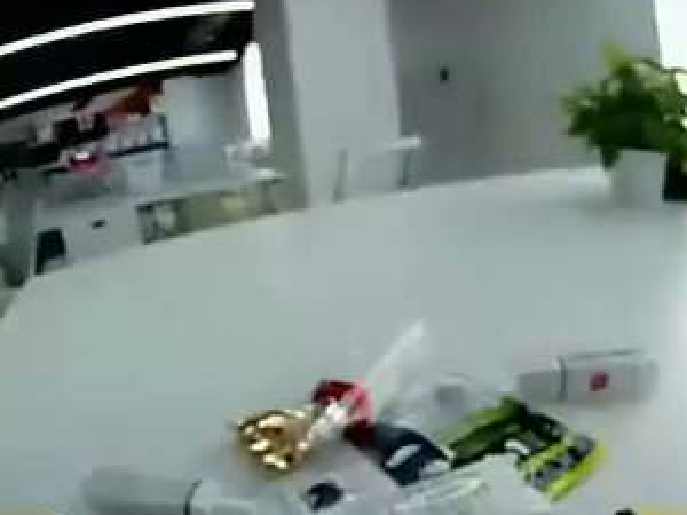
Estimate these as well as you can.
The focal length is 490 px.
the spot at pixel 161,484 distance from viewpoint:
25.0 centimeters.
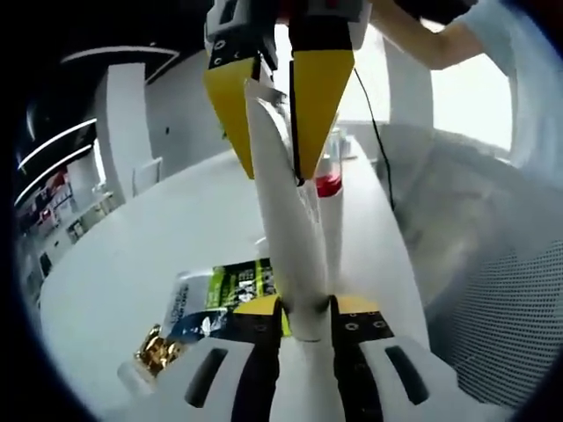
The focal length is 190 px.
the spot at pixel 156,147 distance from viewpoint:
231.0 centimeters.
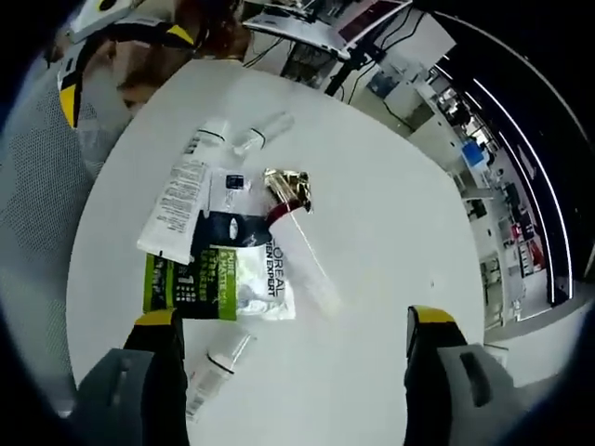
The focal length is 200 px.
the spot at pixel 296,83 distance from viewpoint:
40.5 centimeters.
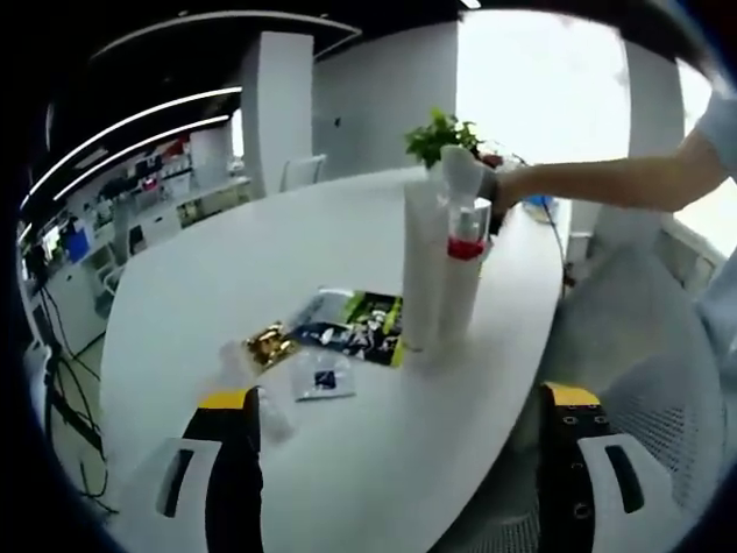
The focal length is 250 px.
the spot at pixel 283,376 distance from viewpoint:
24.6 centimeters.
